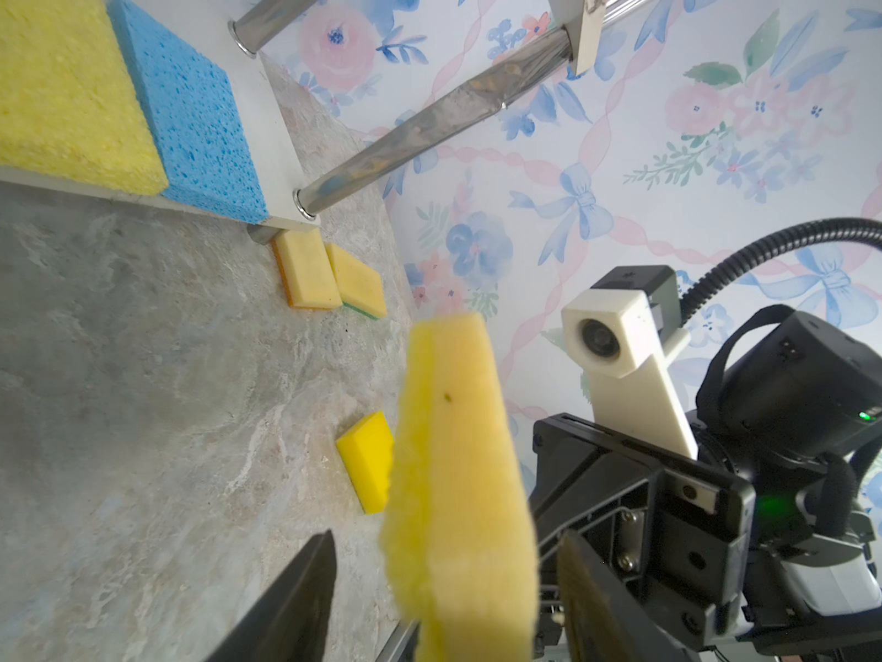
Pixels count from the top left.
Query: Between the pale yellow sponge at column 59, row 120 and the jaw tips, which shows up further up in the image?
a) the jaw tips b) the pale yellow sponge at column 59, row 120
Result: b)
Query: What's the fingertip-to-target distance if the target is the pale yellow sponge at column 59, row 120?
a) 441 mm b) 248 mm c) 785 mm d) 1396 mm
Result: b)
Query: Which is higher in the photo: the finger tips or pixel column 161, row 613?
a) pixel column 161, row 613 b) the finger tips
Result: b)
